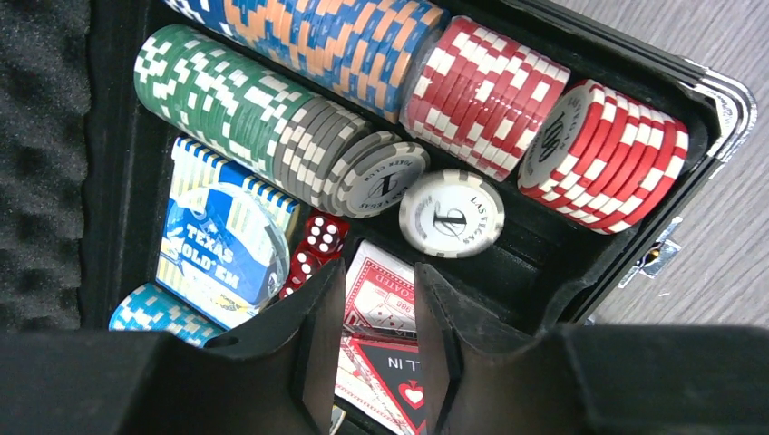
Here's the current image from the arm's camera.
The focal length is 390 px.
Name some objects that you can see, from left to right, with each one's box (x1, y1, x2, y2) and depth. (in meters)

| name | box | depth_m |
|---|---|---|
| light blue poker chip | [109, 284, 224, 347] | 0.213 |
| gray poker chip | [275, 96, 324, 196] | 0.139 |
| gray poker chip | [287, 99, 328, 201] | 0.137 |
| gray poker chip | [294, 103, 336, 204] | 0.137 |
| red dice | [305, 214, 348, 258] | 0.170 |
| gray poker chip | [312, 118, 370, 204] | 0.140 |
| gray poker chip | [322, 131, 402, 216] | 0.135 |
| gray poker chip | [336, 142, 430, 218] | 0.146 |
| gray poker chip | [399, 169, 505, 258] | 0.149 |
| red poker chip | [518, 80, 605, 198] | 0.115 |
| red poker chip | [538, 88, 624, 209] | 0.118 |
| red poker chip | [580, 104, 652, 224] | 0.104 |
| red poker chip | [588, 109, 665, 228] | 0.104 |
| red poker chip | [594, 111, 680, 229] | 0.103 |
| red poker chip | [602, 120, 688, 234] | 0.103 |

